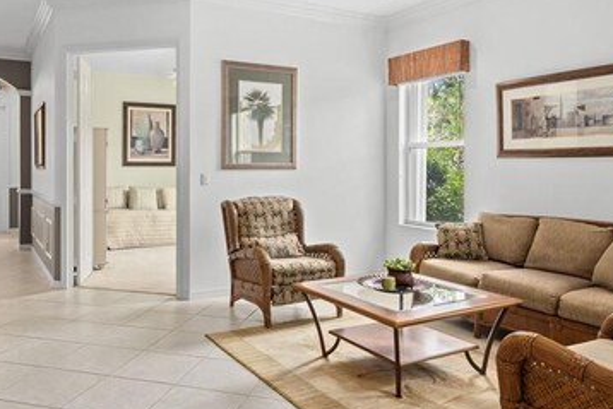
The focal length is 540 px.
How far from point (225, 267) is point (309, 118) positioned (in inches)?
68.4

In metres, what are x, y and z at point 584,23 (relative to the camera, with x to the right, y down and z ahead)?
(2.07, -1.38, 4.18)

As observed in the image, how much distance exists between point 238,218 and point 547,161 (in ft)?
8.37

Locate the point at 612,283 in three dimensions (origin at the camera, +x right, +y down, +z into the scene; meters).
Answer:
(1.84, 0.46, 3.52)

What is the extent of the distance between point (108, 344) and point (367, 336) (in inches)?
68.8

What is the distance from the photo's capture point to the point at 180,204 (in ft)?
16.1

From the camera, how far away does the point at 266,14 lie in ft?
16.9

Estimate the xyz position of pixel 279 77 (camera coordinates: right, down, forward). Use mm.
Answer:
(-278, -1275, 5302)

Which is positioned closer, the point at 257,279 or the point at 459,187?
the point at 257,279

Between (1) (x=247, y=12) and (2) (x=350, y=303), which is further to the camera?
(1) (x=247, y=12)

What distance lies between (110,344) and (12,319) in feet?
3.66

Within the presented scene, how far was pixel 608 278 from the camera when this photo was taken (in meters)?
3.56

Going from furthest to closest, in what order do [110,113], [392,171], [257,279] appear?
[110,113] > [392,171] > [257,279]

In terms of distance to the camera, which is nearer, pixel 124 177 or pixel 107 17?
pixel 107 17

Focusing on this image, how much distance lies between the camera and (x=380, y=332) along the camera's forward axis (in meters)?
3.50

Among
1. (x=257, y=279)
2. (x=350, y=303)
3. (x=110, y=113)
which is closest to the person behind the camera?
(x=350, y=303)

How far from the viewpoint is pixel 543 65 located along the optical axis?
4491 millimetres

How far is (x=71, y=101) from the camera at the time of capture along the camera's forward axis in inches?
199

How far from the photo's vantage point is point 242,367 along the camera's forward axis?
3.37m

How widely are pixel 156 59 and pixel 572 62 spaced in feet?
17.7

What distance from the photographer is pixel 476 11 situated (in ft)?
16.3

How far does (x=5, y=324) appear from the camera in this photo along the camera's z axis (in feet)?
13.2

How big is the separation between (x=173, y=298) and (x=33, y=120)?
376 cm
